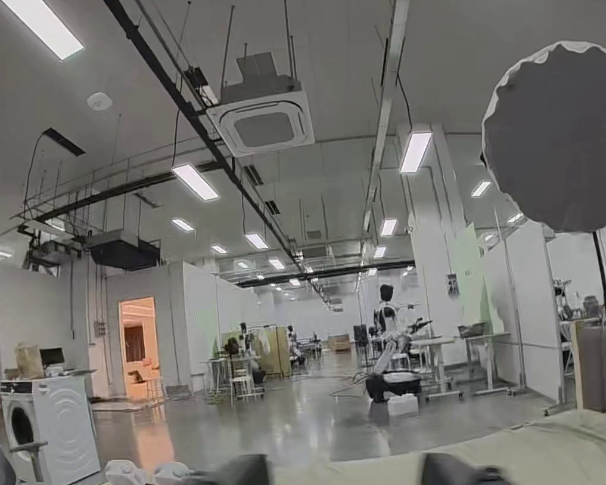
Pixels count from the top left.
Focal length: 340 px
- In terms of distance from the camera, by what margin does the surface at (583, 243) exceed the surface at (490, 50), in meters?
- approx. 3.24 m
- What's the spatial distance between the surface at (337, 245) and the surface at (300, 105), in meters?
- approx. 5.45 m
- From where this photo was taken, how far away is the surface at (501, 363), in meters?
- approx. 3.67 m
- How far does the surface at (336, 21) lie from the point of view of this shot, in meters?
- approx. 4.36 m
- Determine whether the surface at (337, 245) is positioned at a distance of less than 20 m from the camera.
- yes
